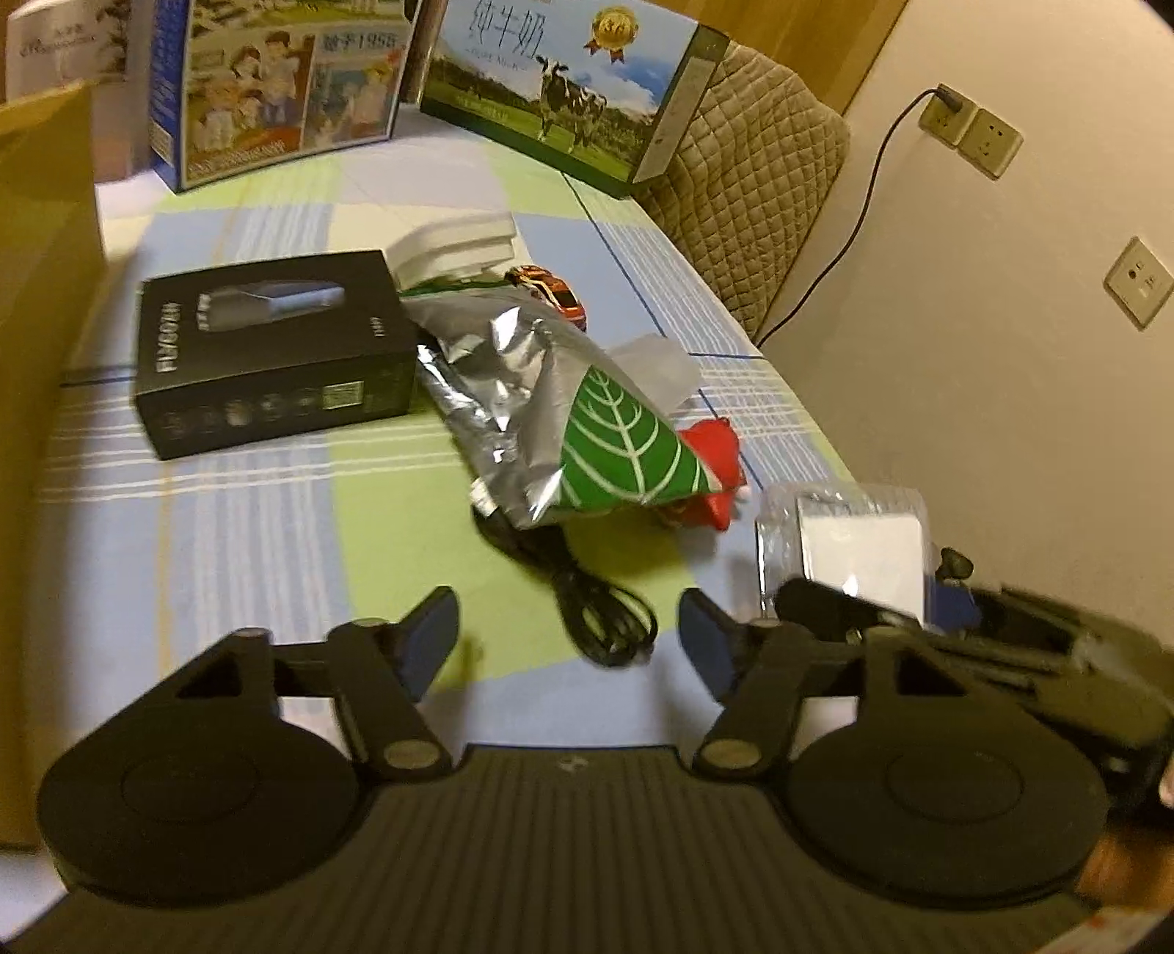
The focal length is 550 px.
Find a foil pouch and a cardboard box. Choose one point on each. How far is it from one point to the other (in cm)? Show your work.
Foil pouch: at (560, 435), depth ≈ 19.1 cm
Cardboard box: at (283, 346), depth ≈ 19.8 cm
Offset across the image ≈ 12.0 cm
Depth offset = 19.8 - 19.1 = 0.7 cm
Straight-line distance = sqrt(offset across the image^2 + depth offset^2) = sqrt(12.0^2 + 0.7^2) = 12.0 cm
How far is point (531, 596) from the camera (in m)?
0.22
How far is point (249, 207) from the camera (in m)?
0.32
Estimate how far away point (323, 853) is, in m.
0.04
